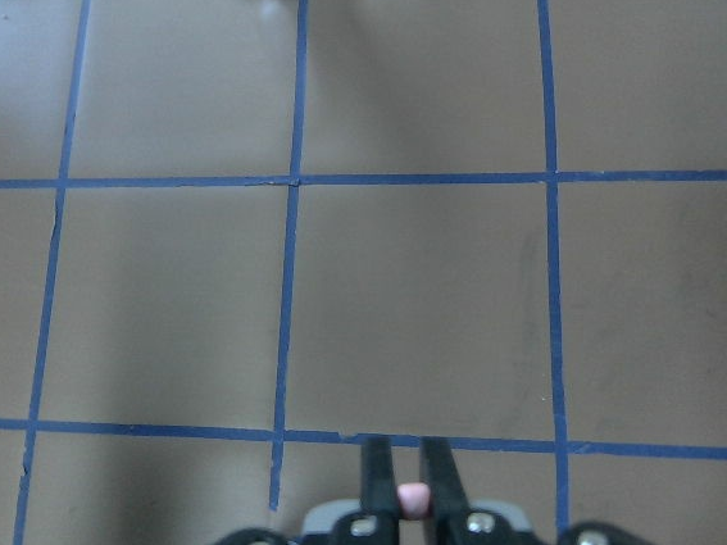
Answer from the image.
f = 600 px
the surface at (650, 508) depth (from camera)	49.2 cm
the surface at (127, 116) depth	61.2 cm
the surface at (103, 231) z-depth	59.3 cm
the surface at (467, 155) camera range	56.1 cm
